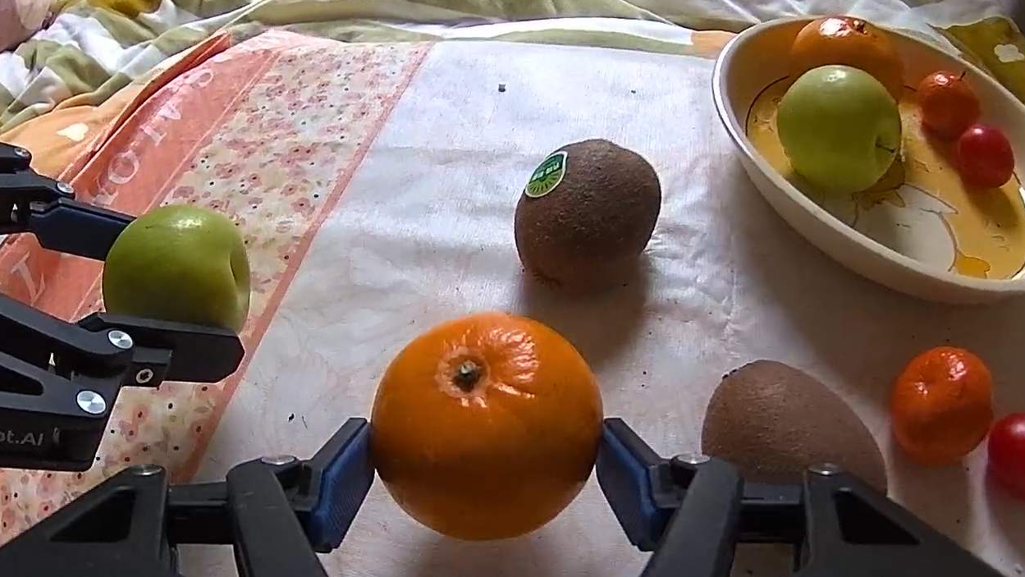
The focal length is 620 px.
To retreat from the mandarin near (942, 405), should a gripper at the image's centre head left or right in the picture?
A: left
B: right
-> A
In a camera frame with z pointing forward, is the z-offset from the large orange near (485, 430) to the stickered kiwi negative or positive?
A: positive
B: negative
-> A
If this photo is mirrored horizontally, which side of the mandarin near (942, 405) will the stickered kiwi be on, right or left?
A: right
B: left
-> A
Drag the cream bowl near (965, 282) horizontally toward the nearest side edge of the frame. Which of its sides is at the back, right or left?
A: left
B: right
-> A
